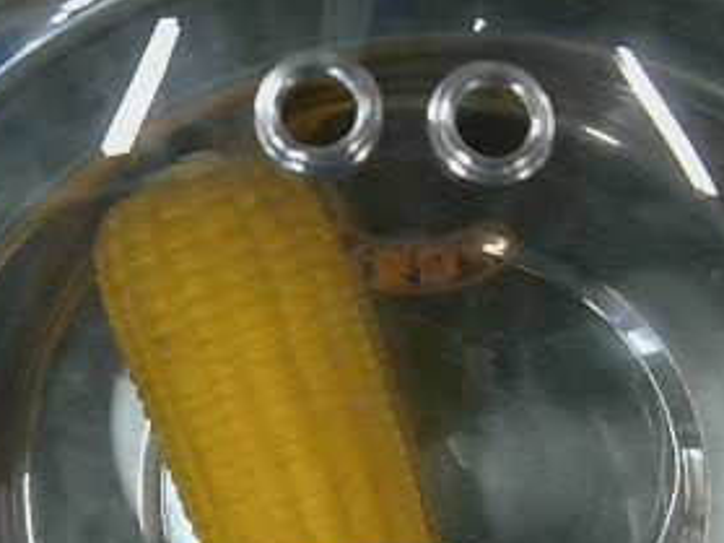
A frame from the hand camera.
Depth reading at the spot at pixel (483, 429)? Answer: I'd say 28.3 centimeters.
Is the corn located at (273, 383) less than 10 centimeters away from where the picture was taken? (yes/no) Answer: No
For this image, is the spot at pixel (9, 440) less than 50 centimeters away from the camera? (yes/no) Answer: Yes
